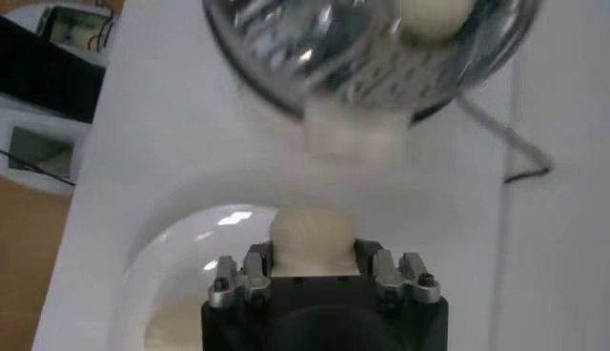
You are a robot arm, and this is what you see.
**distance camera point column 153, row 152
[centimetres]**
~42.0 cm

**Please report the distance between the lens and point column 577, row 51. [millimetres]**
~505 mm

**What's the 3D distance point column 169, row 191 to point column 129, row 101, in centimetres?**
~13.5 cm

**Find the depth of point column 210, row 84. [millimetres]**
~439 mm

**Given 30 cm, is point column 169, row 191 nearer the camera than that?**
no

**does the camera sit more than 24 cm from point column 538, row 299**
yes

